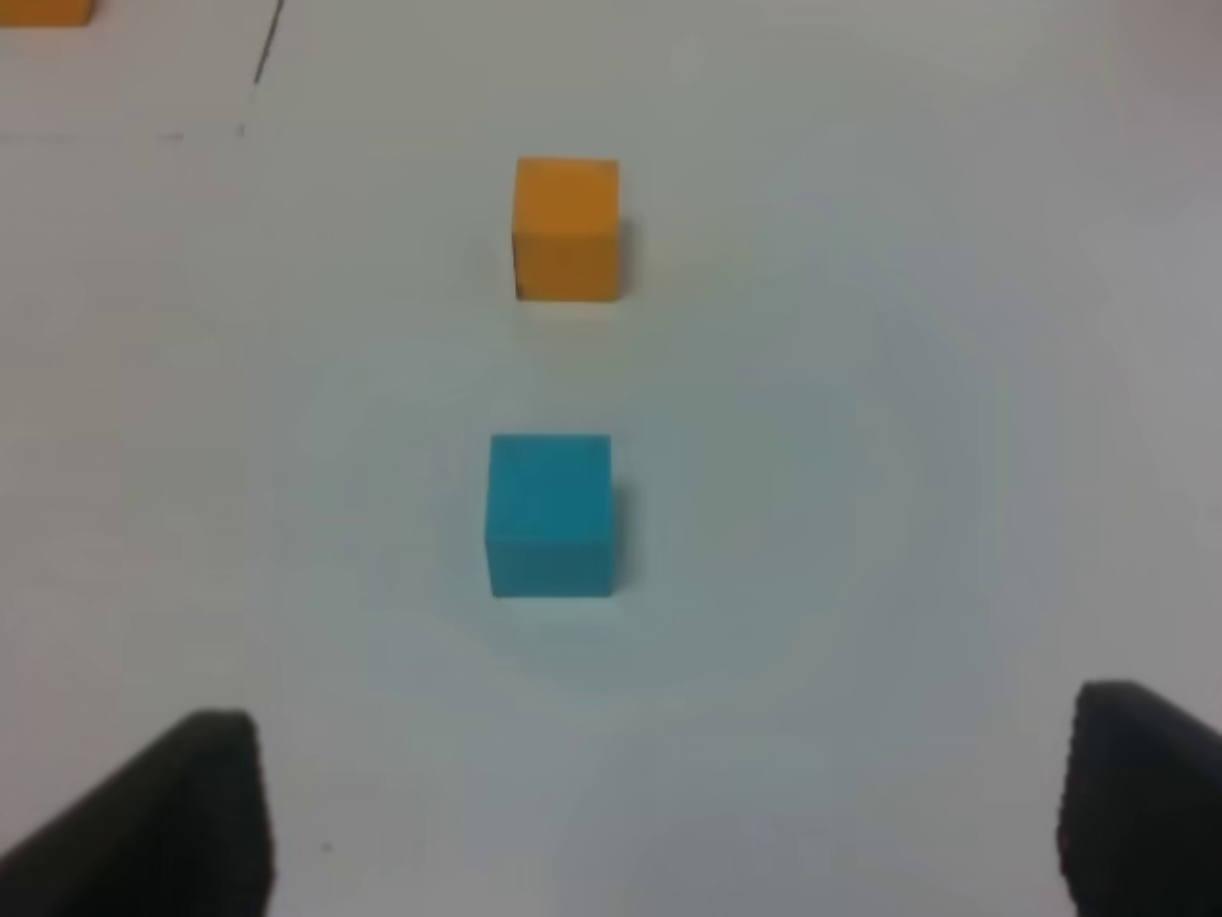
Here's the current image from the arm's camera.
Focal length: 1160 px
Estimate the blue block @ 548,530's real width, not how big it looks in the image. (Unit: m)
0.041 m
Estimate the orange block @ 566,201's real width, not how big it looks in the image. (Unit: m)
0.040 m
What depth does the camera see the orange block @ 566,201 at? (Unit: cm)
46.1 cm
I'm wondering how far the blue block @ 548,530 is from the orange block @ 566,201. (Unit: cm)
15.3 cm
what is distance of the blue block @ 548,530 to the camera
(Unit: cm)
37.2 cm
